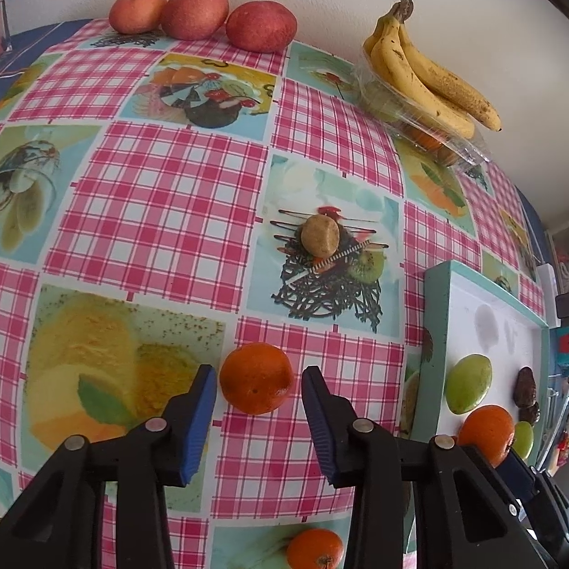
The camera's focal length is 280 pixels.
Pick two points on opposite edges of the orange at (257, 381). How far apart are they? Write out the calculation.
True size ≈ 3.5 cm
Opposite edges: (245, 344), (267, 412)
Apparent size = √((267 - 245)² + (412 - 344)²) = 71 px
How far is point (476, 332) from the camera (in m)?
0.207
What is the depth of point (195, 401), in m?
0.088
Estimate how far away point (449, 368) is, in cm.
18.7
